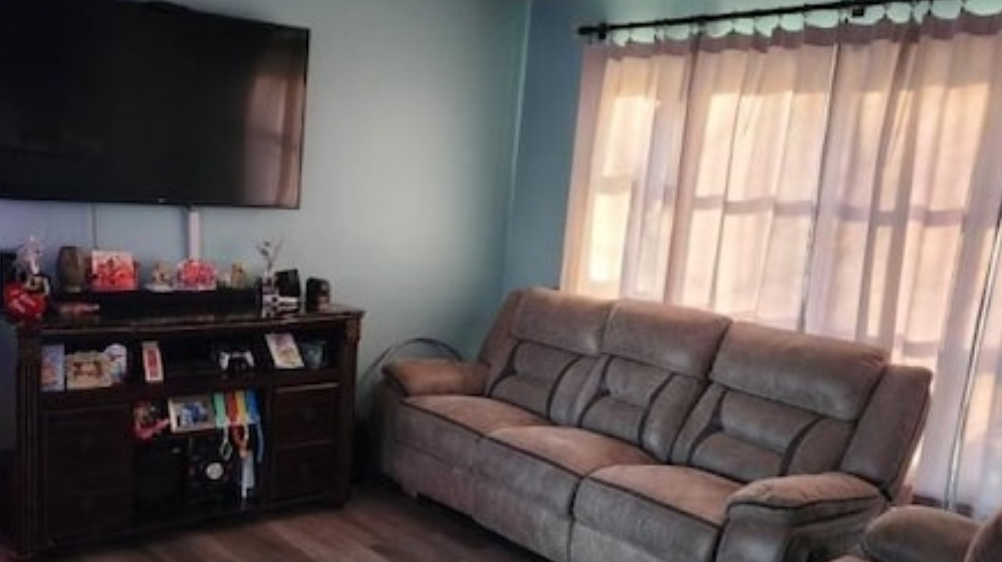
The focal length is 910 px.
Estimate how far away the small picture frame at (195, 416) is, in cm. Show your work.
Endpoints: (169, 417), (214, 412)
Actual size ≈ 18.7 cm
Apparent size = √((214 − 169)² + (417 − 412)²) = 45 px
Depth = focal length × actual size / apparent size = 910 × 18.7 / 45 = 378.2 cm
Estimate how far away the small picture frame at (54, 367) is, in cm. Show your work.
Endpoints: (52, 344), (53, 392)
Actual size ≈ 17.6 cm
Apparent size = √((53 − 52)² + (392 − 344)²) = 48 px
Depth = focal length × actual size / apparent size = 910 × 17.6 / 48 = 333.7 cm
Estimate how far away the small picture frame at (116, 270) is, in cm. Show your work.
Endpoints: (88, 270), (137, 270)
Actual size ≈ 20.5 cm
Apparent size = 137 − 88 = 49 px
Depth = focal length × actual size / apparent size = 910 × 20.5 / 49 = 380.7 cm
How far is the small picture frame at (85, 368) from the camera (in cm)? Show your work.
Endpoints: (64, 370), (111, 370)
Actual size ≈ 17.5 cm
Apparent size = 111 − 64 = 47 px
Depth = focal length × actual size / apparent size = 910 × 17.5 / 47 = 338.8 cm
